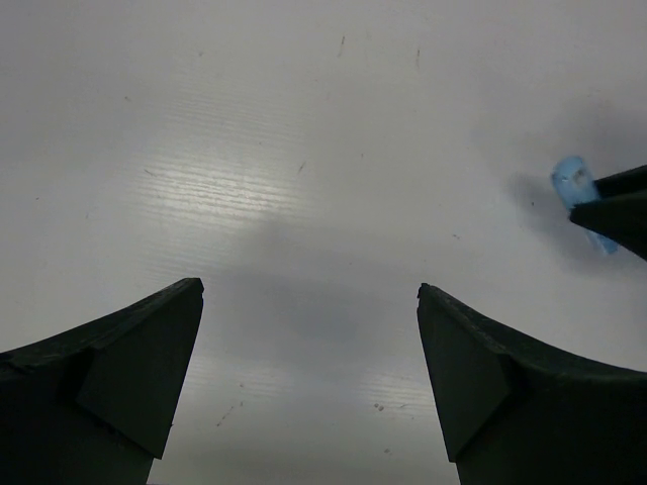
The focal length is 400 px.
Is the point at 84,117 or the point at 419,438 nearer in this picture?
the point at 84,117

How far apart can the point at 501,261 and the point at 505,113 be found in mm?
127

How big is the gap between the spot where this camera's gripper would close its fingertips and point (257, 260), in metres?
0.172

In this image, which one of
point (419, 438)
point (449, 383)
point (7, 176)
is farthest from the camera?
point (419, 438)

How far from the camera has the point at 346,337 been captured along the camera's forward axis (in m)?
0.330

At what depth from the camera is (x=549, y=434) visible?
62 mm

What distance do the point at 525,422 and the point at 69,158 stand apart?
0.328 meters

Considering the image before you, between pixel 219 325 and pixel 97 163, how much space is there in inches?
6.03

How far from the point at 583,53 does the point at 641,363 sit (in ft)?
0.959

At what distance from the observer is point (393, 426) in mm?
341

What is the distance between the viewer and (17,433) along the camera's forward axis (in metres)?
0.063

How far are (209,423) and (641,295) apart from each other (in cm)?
40.6

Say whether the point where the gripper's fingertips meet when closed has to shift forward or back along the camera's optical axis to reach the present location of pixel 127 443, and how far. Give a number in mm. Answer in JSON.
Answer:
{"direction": "back", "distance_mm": 53}

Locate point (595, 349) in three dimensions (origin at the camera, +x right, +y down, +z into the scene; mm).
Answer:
(254, 96, 365)

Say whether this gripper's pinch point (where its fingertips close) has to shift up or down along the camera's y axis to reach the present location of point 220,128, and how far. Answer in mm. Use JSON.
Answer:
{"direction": "up", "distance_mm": 107}

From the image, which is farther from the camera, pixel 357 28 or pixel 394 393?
pixel 394 393

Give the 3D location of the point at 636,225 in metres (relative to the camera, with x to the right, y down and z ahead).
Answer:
(0.197, -0.013, 0.246)

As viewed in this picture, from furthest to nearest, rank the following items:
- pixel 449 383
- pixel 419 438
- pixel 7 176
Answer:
1. pixel 419 438
2. pixel 7 176
3. pixel 449 383

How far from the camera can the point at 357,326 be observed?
0.330 m

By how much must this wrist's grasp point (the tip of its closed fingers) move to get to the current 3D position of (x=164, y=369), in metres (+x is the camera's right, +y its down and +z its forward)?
(-0.041, 0.020, -0.033)

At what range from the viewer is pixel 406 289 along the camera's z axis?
33.5cm

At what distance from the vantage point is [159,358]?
0.113 m

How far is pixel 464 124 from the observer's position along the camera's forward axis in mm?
334

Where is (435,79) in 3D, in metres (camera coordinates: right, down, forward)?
(0.093, -0.139, 0.328)

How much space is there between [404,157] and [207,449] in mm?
287

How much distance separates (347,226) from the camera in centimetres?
32.4
